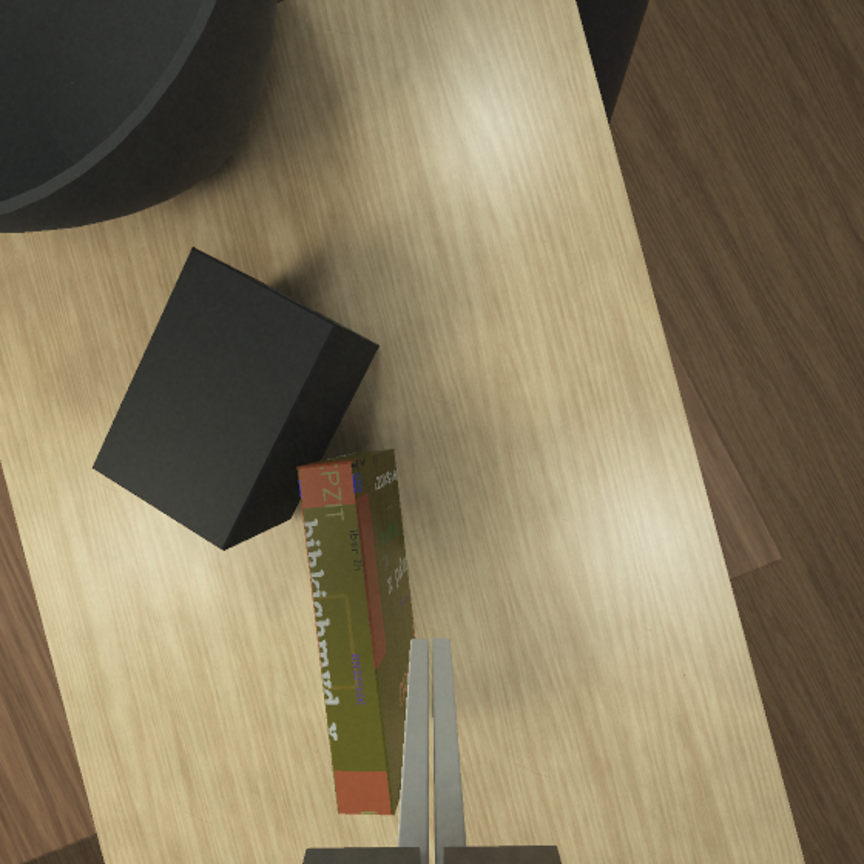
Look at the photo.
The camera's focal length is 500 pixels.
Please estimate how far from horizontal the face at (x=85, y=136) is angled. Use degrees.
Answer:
0
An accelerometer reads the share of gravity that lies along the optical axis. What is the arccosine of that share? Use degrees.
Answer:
10
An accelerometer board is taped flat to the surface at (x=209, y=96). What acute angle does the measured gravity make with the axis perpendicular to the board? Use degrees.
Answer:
72
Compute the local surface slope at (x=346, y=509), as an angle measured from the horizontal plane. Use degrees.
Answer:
0
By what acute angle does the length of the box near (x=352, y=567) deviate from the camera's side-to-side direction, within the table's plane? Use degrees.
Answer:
84
